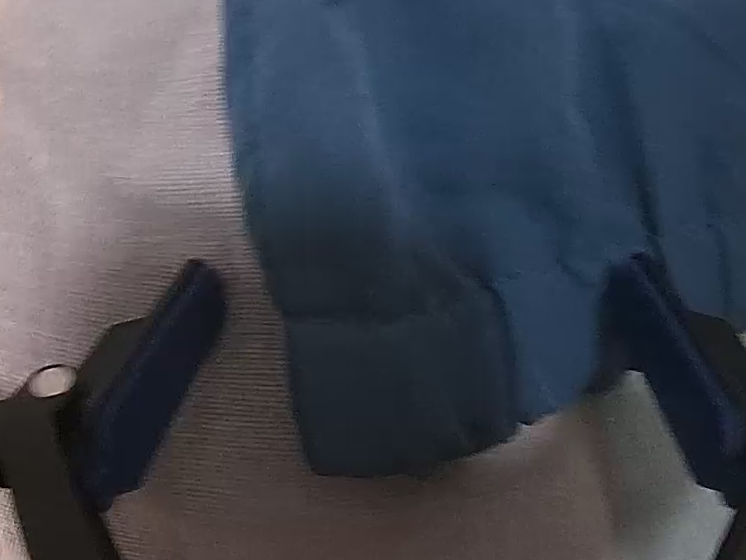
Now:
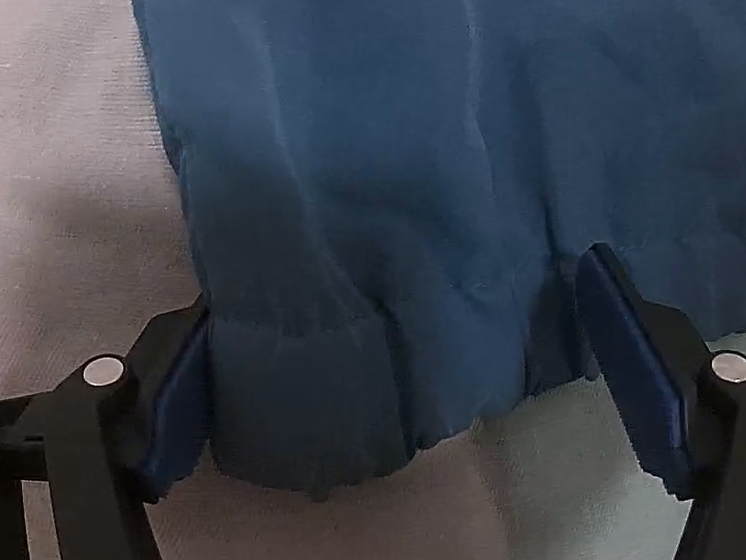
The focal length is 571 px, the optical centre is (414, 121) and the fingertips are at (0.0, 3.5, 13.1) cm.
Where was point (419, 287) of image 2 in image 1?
[522, 270]
